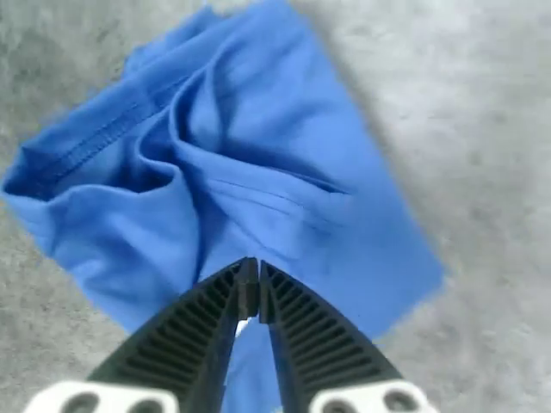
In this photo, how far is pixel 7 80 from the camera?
0.17m

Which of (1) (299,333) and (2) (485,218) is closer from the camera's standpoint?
(1) (299,333)

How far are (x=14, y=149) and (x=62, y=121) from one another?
4.3cm

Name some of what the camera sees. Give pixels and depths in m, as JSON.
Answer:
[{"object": "blue shirt", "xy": [259, 164], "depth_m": 0.165}]

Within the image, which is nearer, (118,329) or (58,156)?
(58,156)

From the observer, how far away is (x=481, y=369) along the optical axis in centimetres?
22.6

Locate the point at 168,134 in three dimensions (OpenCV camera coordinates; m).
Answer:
(-0.047, -0.030, 0.159)

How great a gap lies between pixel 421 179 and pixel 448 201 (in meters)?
0.02

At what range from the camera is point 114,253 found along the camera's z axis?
6.46 inches

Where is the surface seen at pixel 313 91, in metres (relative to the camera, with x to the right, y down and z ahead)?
(0.013, -0.049, 0.164)

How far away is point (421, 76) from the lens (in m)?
0.17

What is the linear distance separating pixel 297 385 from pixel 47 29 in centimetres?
17.0

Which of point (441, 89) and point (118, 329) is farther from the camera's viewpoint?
point (118, 329)

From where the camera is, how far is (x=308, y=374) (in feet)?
0.28

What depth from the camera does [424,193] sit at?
0.629ft

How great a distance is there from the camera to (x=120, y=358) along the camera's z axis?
0.274 feet

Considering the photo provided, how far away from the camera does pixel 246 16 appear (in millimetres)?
155
